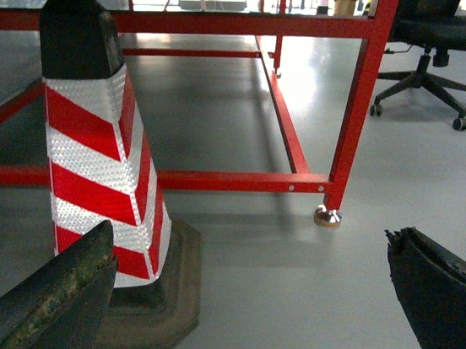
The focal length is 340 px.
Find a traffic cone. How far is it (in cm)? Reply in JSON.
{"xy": [102, 172], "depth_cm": 56.7}
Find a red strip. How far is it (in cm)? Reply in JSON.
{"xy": [68, 117], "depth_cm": 52.9}
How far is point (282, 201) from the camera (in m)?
1.091
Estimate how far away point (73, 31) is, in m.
0.482
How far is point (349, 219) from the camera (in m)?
1.016
